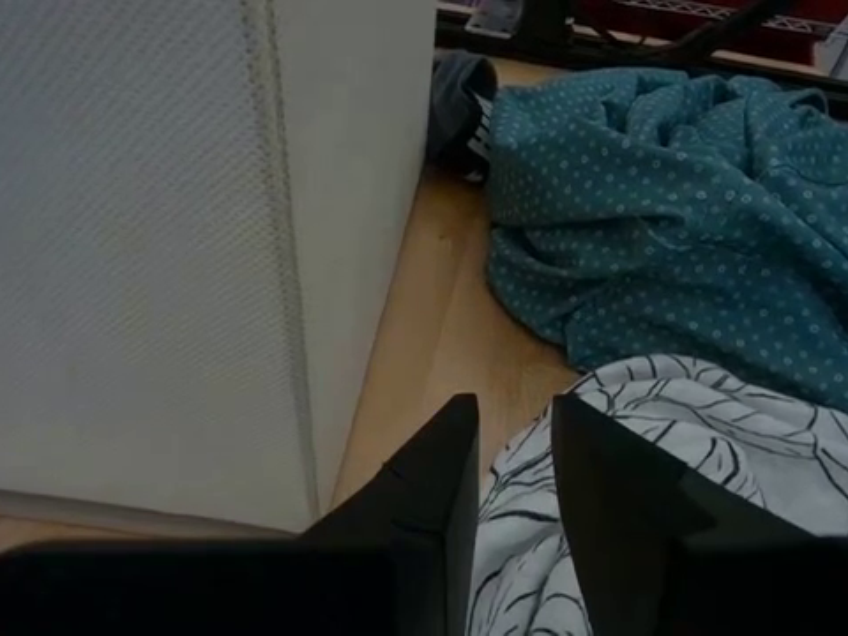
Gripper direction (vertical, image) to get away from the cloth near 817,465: up.
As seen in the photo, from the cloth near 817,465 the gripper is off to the left.
